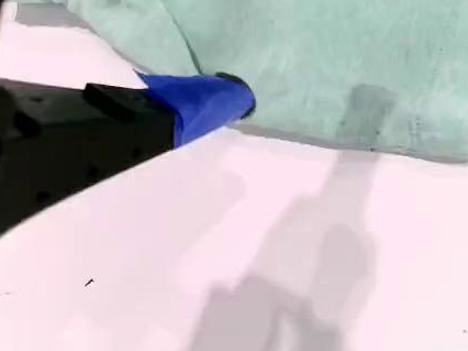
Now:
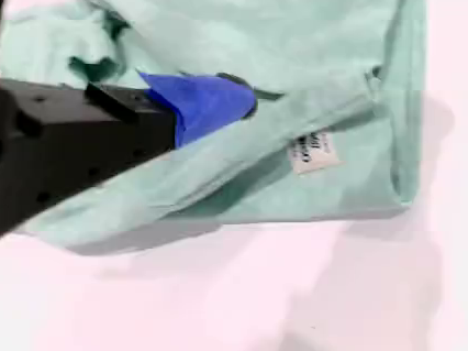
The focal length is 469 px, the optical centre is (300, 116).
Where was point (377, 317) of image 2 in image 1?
[417, 205]
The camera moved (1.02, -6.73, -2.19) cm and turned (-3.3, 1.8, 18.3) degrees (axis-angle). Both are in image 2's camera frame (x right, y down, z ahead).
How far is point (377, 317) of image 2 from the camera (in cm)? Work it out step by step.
Same point in image 1: (417, 205)
Lens distortion: too large to triangulate
Estimated depth ≈ 16.7 cm
